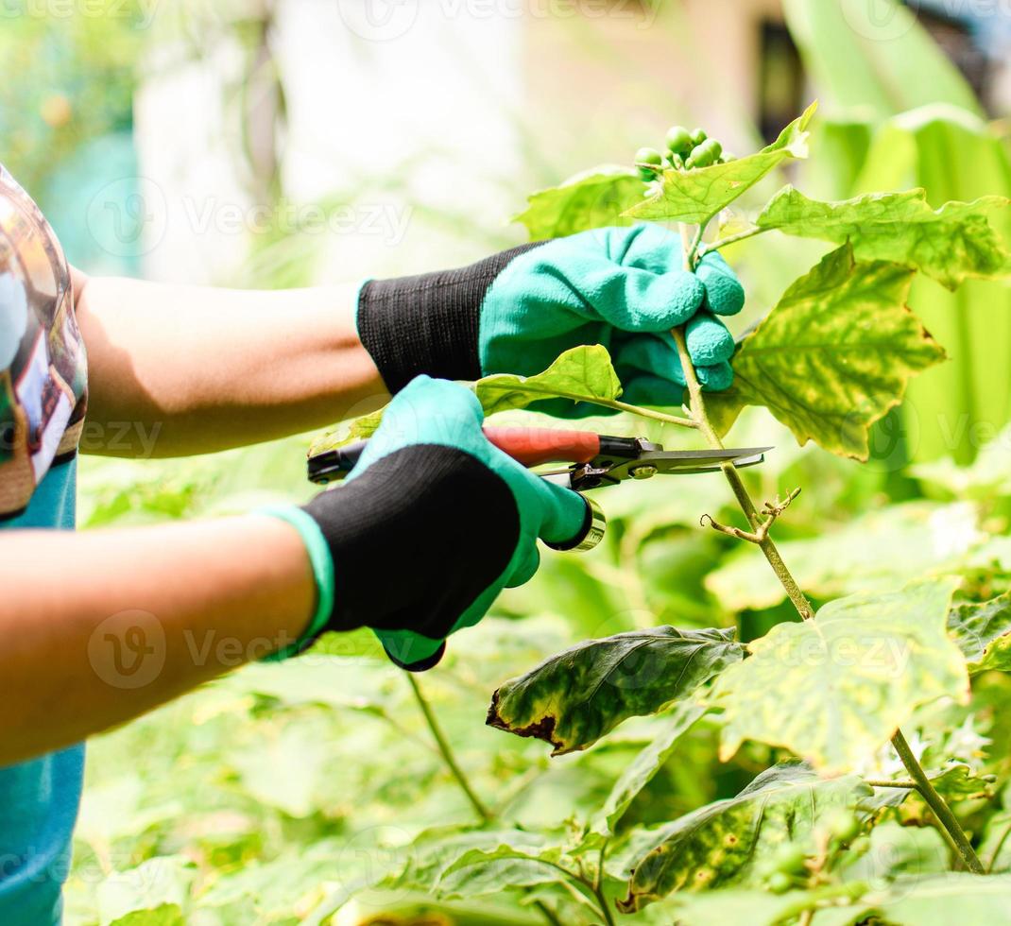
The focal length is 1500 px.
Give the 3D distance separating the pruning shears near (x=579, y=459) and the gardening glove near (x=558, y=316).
3.7 inches.
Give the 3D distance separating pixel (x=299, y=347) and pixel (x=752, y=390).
9.9 inches.
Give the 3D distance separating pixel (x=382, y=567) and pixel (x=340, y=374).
10.2 inches.
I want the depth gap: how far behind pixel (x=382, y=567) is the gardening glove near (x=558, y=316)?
7.4 inches.
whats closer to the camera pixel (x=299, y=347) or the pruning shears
The pruning shears.
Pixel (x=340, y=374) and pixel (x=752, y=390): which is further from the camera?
Pixel (x=340, y=374).
